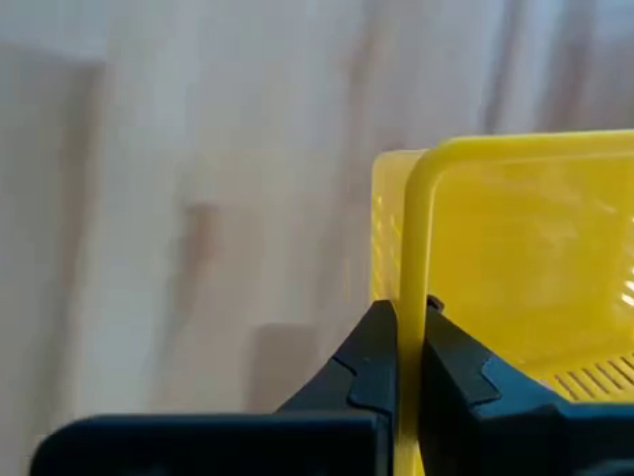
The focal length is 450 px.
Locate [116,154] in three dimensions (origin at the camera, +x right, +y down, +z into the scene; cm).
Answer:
(-9.3, -3.9, 21.8)

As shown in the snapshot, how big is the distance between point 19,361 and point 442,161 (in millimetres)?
223

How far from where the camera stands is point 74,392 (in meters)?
0.23

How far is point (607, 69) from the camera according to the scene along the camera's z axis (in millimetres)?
324

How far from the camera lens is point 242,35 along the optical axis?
0.23 metres

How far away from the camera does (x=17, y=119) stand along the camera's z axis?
0.20 m

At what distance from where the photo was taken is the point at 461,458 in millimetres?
63

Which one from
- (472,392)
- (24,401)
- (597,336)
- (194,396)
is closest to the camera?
(472,392)

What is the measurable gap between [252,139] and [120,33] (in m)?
0.07

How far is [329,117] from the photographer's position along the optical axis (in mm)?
252

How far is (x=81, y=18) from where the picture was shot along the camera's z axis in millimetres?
206

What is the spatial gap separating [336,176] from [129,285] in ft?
0.40

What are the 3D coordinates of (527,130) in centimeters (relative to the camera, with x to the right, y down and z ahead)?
(14.9, -7.6, 30.4)

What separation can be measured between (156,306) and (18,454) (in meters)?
0.09

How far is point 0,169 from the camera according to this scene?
8.02 inches

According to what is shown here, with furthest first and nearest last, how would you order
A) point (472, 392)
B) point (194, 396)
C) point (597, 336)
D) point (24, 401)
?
point (194, 396)
point (24, 401)
point (597, 336)
point (472, 392)

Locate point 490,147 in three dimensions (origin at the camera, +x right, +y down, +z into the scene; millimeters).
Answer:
(30, -15, 75)

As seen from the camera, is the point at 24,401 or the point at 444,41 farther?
the point at 444,41

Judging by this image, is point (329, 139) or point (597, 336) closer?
point (597, 336)

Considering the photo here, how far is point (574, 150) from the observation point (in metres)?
0.08

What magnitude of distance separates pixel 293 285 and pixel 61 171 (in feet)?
0.41

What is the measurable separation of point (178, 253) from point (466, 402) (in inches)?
7.75
